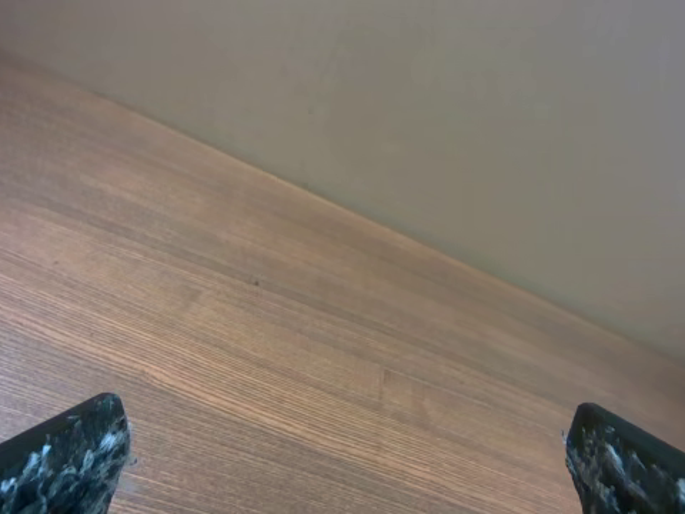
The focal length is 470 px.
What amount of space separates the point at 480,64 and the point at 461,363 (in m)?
0.344

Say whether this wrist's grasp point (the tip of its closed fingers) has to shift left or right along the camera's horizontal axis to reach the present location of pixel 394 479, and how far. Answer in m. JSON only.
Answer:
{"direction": "right", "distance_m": 0.033}

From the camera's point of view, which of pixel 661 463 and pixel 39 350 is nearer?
pixel 661 463

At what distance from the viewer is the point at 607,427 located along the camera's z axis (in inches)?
3.22

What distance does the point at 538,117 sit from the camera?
0.558m

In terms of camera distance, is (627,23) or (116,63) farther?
(116,63)

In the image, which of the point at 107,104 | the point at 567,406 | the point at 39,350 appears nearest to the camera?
the point at 39,350

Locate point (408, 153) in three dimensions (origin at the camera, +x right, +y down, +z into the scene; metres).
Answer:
(0.086, -0.133, 0.595)

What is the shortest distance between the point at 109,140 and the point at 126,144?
0.017m

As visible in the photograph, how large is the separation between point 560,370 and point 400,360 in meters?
0.225

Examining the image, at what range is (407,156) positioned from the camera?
598mm

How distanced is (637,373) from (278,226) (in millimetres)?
504

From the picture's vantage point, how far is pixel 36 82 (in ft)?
1.781

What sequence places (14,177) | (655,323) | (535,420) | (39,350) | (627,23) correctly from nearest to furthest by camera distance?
(39,350)
(14,177)
(535,420)
(627,23)
(655,323)

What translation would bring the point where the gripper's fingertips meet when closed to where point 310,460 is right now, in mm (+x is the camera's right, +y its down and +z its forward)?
(-21, 92, 192)

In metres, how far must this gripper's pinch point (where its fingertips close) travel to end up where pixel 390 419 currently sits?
0.267

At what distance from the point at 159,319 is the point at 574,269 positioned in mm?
563

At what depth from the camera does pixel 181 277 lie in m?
0.376

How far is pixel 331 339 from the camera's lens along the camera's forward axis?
392 millimetres

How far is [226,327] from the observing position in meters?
0.350

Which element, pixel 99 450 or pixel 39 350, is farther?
pixel 39 350

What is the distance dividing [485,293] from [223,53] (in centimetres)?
44.2

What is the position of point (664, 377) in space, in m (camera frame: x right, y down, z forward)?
(0.446, 0.167, 0.623)

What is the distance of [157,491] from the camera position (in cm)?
23.5

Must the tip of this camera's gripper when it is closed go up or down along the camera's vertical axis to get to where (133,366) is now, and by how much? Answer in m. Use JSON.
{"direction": "down", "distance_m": 0.034}

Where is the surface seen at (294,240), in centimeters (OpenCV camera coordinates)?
(-5.1, -1.8, 49.9)

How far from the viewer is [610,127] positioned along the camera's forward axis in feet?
1.820
